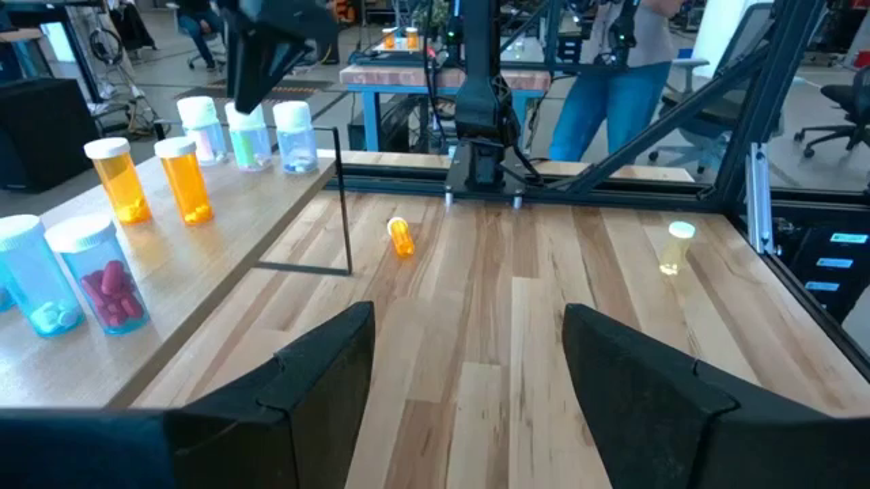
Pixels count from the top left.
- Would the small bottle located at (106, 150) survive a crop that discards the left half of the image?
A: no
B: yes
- A
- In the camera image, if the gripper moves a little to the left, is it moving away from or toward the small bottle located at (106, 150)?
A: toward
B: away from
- A
